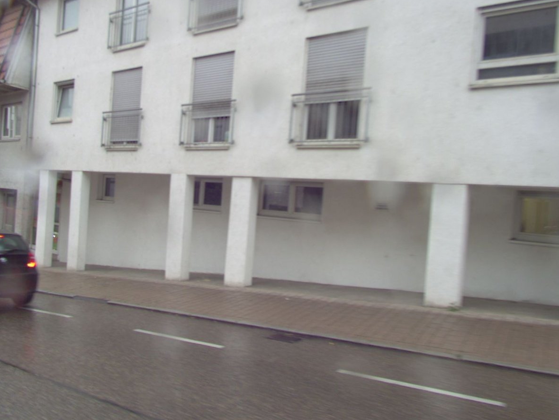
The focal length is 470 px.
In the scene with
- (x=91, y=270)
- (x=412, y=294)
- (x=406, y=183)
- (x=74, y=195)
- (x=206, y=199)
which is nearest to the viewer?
(x=406, y=183)

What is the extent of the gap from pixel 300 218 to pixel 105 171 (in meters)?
5.76

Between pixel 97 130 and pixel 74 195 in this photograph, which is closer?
pixel 97 130

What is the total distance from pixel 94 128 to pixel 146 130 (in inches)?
88.7

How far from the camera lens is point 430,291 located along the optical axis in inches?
333

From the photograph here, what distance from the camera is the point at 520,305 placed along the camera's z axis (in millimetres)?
9100

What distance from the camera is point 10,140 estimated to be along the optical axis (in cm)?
1615

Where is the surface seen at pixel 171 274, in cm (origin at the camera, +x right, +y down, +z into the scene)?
(-270, 155, 1157)

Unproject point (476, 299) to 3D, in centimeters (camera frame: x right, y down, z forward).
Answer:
(362, 163, 947)

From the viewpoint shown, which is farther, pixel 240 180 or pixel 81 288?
pixel 240 180

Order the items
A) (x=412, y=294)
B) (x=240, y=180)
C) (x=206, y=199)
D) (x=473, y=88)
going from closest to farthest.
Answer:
(x=473, y=88) → (x=412, y=294) → (x=240, y=180) → (x=206, y=199)

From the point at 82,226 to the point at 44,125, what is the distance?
3809mm

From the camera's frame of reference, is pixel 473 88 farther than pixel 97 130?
No

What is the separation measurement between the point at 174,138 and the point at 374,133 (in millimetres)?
5120

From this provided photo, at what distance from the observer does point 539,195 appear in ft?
30.4

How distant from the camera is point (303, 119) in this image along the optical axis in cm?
984

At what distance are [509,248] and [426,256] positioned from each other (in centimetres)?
143

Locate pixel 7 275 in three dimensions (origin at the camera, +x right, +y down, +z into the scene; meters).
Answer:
(-4.07, 0.96, 6.60)

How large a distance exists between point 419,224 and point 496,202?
141 cm

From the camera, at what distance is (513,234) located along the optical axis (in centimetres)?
934

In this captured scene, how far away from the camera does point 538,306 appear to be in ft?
29.7

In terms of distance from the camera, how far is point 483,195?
9.43 metres

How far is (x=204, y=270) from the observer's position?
13.0m
